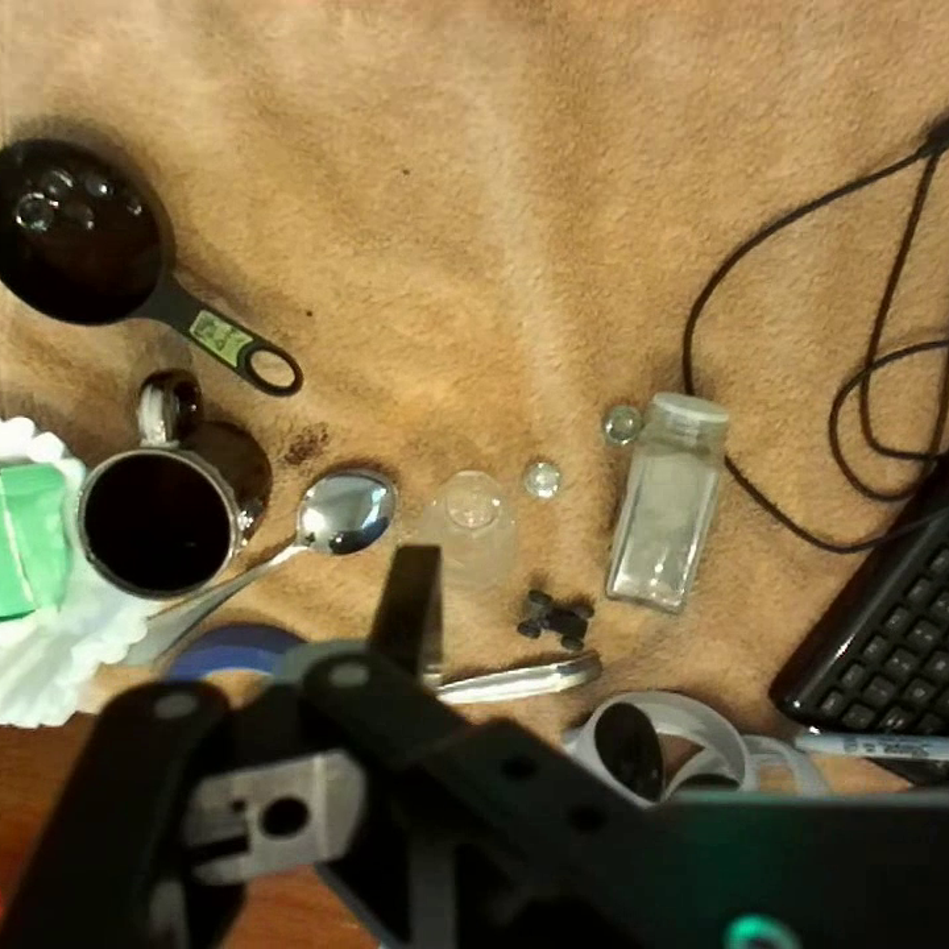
If a loop walks image rows from top to bottom, which of the dark mug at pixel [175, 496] or the black measuring cup does it hit last? Answer: The dark mug
If a hook dragged the black measuring cup horizontally until it lined up with the picture's centre, would it move left or right? Answer: Right
